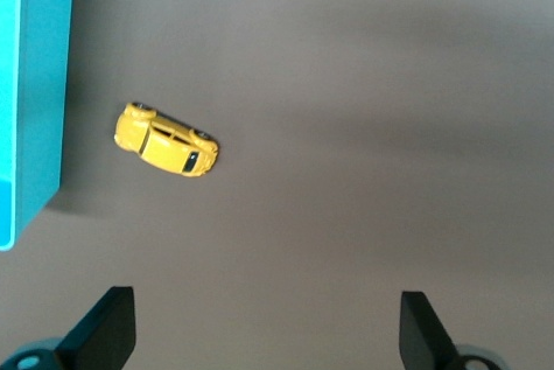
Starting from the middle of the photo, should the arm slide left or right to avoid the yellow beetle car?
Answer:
right
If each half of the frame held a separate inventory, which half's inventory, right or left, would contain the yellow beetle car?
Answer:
left
